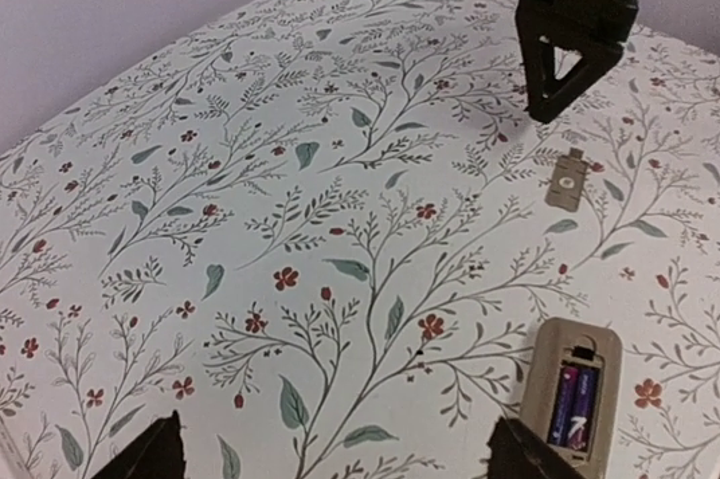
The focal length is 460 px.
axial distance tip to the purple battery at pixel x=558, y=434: 0.054 metres.
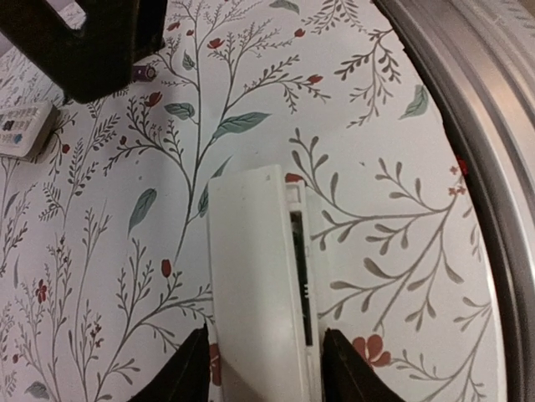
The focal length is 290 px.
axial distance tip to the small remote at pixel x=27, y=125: 0.110 metres.
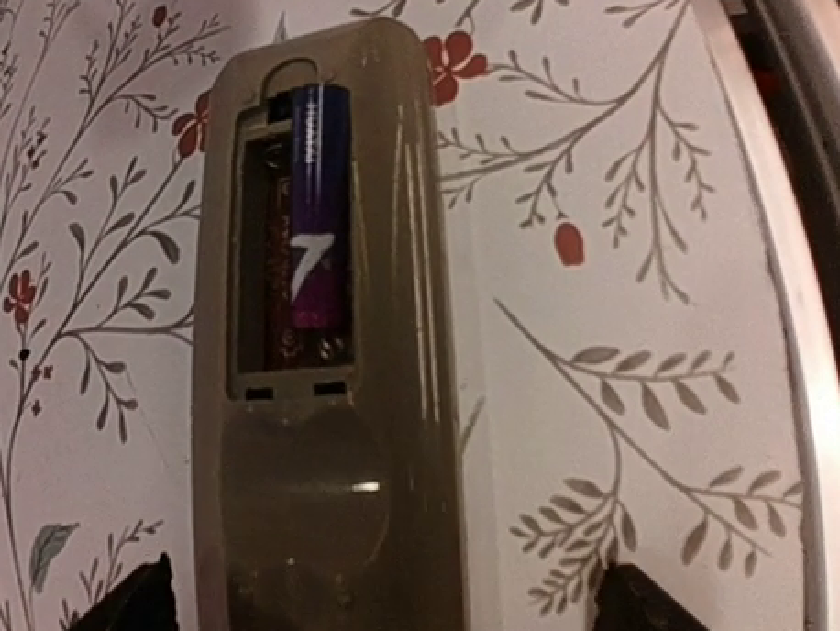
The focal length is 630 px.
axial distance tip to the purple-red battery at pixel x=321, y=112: 0.050 metres.
